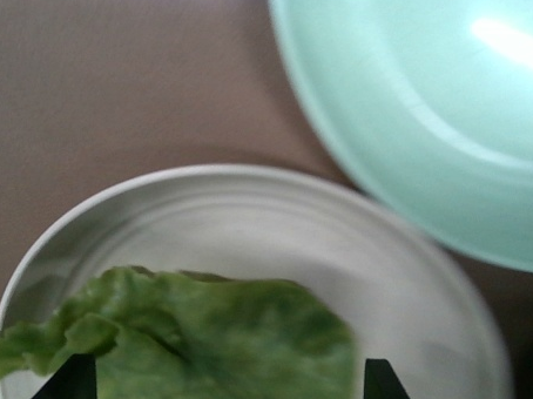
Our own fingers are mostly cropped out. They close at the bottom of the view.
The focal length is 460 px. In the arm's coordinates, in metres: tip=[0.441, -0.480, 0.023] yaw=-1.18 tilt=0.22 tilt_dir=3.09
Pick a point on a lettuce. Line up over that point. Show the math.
Lettuce: at (233, 373)
Spot straight below the gripper: (235, 361)
Offset right in the image ≈ -0.002 m
Offset up in the image ≈ -0.007 m
Image right, in the arm's axes = (cos(yaw), sin(yaw)) = (cos(-1.18), sin(-1.18)) = (0.381, -0.925)
Image up, in the arm's axes = (-sin(yaw), cos(yaw)) = (0.925, 0.381)
Move = offset right × image right + offset up × image up = -0.002 × (0.381, -0.925) + (-0.007) × (0.925, 0.381) = (-0.007, -0.001) m
Target = tip + move = (0.441, -0.480) + (-0.007, -0.001) = (0.434, -0.481) m
Length of the move = √((-0.007)² + (-0.001)²) = 0.007 m
Lined up before moving (within 0.02 m)? 0.007 < 0.02, so yes
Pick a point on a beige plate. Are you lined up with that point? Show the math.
Beige plate: at (233, 197)
Spot straight below the gripper: (235, 361)
Offset right in the image ≈ 0.000 m
Offset up in the image ≈ 0.063 m
Image right, in the arm's axes = (cos(yaw), sin(yaw)) = (cos(-1.18), sin(-1.18)) = (0.381, -0.925)
Image up, in the arm's axes = (-sin(yaw), cos(yaw)) = (0.925, 0.381)
Move = offset right × image right + offset up × image up = 0.000 × (0.381, -0.925) + 0.063 × (0.925, 0.381) = (0.058, 0.024) m
Target = tip + move = (0.441, -0.480) + (0.058, 0.024) = (0.499, -0.456) m
Length of the move = √(0.058² + 0.024²) = 0.063 m
Lined up (within 0.02 m)? 0.063 ≥ 0.02, so no
